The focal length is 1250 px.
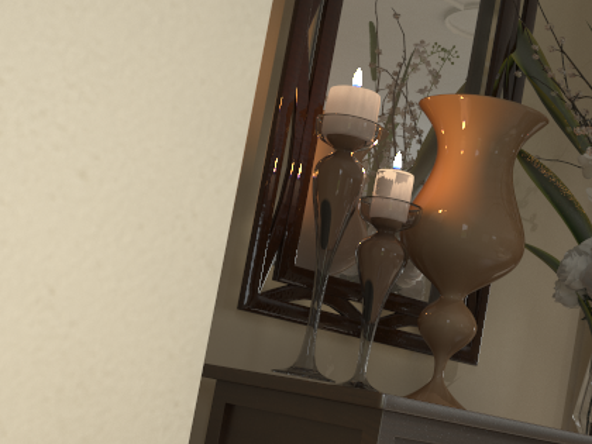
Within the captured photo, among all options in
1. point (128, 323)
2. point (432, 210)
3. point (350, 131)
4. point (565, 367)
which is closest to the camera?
point (128, 323)

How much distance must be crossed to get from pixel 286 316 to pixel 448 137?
1.36 feet

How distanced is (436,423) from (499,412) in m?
0.81

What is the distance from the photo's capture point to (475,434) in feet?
6.00

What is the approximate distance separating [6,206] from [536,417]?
2.30m

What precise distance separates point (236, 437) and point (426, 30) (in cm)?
90

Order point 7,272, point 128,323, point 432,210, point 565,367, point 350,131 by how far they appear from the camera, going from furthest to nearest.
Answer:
point 565,367 → point 432,210 → point 350,131 → point 128,323 → point 7,272

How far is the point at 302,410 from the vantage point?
1833mm

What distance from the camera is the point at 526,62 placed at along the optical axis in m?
2.50

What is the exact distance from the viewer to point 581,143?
7.94ft

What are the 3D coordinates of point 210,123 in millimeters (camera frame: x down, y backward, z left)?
(-40, -507, 35)

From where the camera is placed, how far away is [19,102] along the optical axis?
452mm

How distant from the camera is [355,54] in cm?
228

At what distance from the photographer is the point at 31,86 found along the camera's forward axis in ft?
1.49

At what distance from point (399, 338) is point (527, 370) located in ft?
1.38

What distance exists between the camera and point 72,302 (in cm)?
47

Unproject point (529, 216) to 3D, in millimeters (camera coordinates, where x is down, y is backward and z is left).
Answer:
(-11, -2602, -481)

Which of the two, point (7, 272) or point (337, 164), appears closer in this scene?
point (7, 272)

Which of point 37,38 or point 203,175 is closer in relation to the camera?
point 37,38

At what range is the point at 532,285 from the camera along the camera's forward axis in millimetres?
2609

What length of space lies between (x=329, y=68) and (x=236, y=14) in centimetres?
170

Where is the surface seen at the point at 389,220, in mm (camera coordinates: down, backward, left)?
(-2, -2025, -151)
